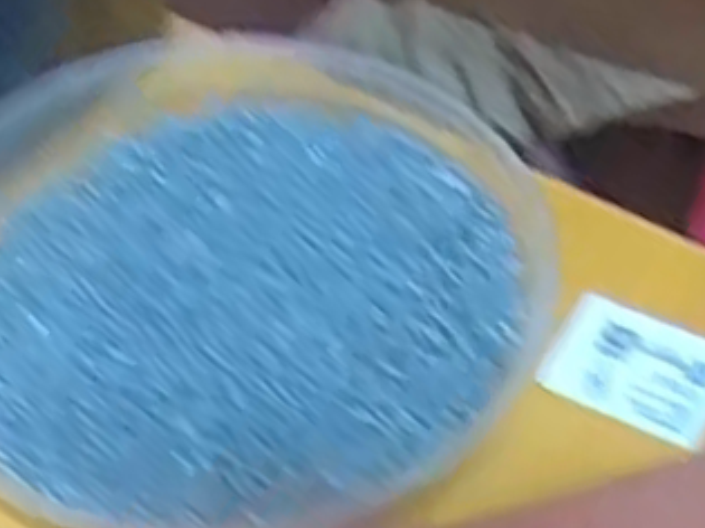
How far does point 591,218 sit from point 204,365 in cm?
18.9

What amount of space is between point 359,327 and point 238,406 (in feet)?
0.16

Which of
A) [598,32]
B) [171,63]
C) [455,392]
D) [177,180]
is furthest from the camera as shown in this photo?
[598,32]

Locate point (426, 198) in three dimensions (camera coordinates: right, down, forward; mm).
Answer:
(27, -24, 492)

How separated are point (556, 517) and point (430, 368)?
0.11 metres

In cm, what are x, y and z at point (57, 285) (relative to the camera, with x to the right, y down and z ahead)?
(-10.5, 0.8, 47.3)

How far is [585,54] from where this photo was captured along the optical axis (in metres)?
0.81

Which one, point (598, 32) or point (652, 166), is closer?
point (598, 32)

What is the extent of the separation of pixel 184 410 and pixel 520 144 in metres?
0.55

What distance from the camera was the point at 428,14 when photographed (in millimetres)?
851

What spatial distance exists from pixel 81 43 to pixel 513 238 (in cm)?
24.1

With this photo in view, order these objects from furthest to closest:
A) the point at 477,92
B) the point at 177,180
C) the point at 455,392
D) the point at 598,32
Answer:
the point at 477,92 → the point at 598,32 → the point at 177,180 → the point at 455,392

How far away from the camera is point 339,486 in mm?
427

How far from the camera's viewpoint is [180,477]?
1.392ft

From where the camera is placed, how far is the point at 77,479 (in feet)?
1.40

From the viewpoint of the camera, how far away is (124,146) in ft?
1.76

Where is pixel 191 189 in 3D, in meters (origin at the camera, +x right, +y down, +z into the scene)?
(-0.060, -0.028, 0.497)

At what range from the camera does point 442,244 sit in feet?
1.55

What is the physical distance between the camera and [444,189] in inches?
19.58

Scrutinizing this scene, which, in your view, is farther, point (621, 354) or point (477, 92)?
point (477, 92)

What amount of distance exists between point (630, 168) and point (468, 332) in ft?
1.79

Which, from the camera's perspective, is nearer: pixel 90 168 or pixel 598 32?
pixel 90 168

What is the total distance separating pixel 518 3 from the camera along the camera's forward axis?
31.55 inches
